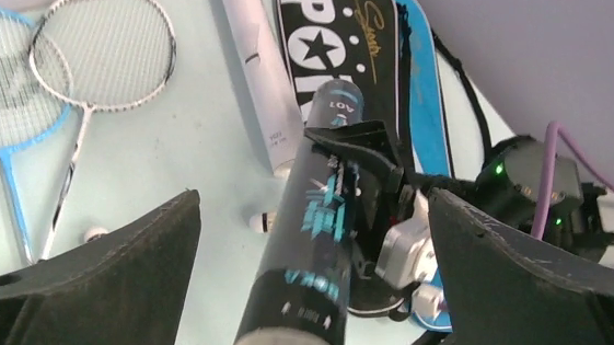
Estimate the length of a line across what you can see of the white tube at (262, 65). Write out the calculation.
Real size ≈ 6.2 cm
Edge pixels: (244, 71), (282, 59)
Size in the image = √((282 − 244)² + (71 − 59)²) = 40 px
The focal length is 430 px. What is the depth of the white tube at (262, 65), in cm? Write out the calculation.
Depth = focal length × real size / size in the image = 430 × 6.2 / 40 = 66.7 cm
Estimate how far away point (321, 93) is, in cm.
51.3
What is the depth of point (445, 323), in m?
0.602
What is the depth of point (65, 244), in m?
0.505
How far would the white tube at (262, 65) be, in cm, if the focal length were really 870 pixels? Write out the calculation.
Depth = focal length × real size / size in the image = 870 × 6.2 / 40 = 134.8 cm
